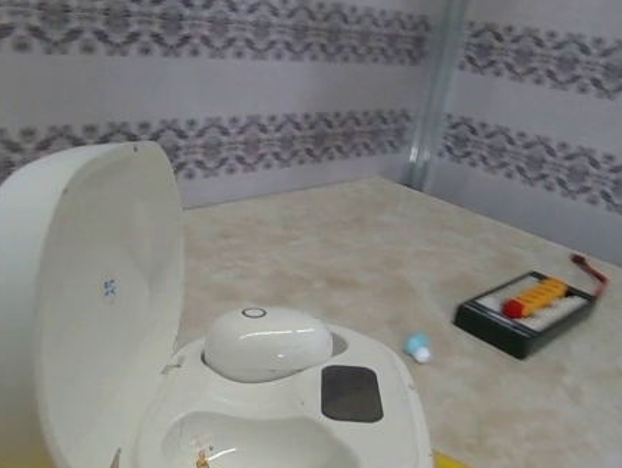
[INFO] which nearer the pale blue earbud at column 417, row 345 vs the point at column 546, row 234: pale blue earbud at column 417, row 345
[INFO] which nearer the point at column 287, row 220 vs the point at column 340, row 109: point at column 287, row 220
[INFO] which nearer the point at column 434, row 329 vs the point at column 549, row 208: point at column 434, row 329
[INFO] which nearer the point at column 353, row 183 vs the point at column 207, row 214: point at column 207, row 214
